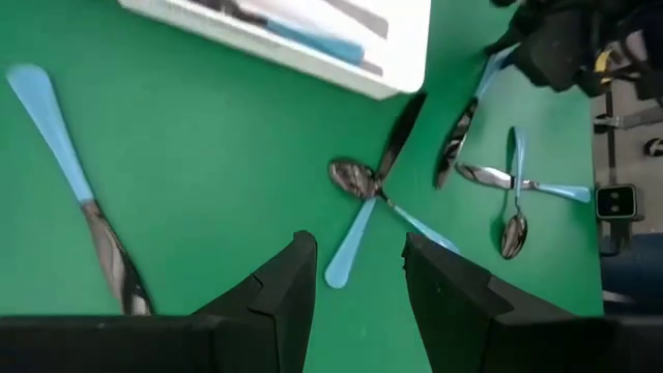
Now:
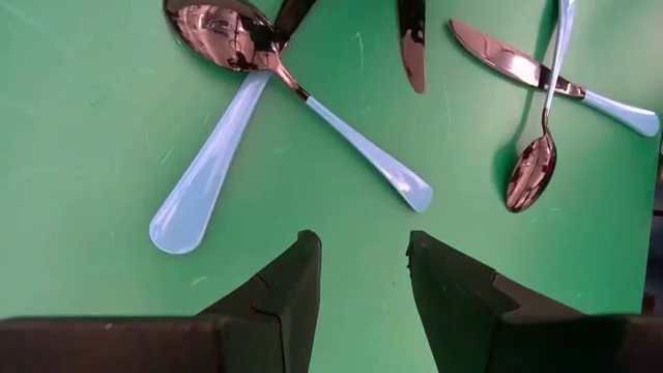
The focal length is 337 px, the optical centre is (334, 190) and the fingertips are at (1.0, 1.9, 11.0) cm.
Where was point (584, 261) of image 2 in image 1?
[558, 289]
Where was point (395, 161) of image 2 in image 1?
[436, 233]
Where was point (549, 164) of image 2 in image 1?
[524, 228]
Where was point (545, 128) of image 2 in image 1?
[518, 208]
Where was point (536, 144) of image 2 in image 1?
[514, 217]
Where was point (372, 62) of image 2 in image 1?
[421, 184]
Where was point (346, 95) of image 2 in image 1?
[410, 202]
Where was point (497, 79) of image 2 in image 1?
[486, 187]
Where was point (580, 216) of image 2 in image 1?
[550, 259]
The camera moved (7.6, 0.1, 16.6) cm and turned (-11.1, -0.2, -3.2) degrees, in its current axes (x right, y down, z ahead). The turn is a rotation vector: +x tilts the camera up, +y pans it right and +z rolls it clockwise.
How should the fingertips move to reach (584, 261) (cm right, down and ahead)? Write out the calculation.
In image 1: (558, 289)
Lens distortion: small
Corrected for the turn = (558, 289) rotated by (11.1, 0.2, 3.2) degrees = (547, 233)
Disparity in x = 547 - 584 = -37 px
Pixels from centre = 547 - 334 = 213 px
Depth = (focal length * move right - pixels from centre * move ahead) / disparity = (337 * 7.6 - 213 * 16.6) / (-37) = (2561.2 - 3535.8) / (-37) = -974.6 / (-37) = 26.3 cm
Right of the camera: about 19.8 cm
Down from the camera: about 5.7 cm
Offset = (right, down, depth) - fingertips = (19.8, 5.7, 26.3) - (1.0, 1.9, 11.0) = (18.8, 3.8, 15.3) cm
If I closed now, would that point be between the fingertips? no
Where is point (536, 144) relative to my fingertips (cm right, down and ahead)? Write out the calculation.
In image 1: (514, 217)
Lens distortion: small, but the shift is too small to rely on once the turn is undone
Depth by eye: about 22.3 cm
Right of the camera = (x - centre x) * depth / focal length = (536 - 334) * 22.3 / 337 = 13.4 cm
Down from the camera = (y - centre y) * depth / focal length = (144 - 190) * 22.3 / 337 = -3.0 cm
Offset = (right, down, depth) - fingertips = (13.4, -3.0, 22.3) - (1.0, 1.9, 11.0) = (12.4, -4.9, 11.3) cm
If I closed now, would that point be between the fingertips? no
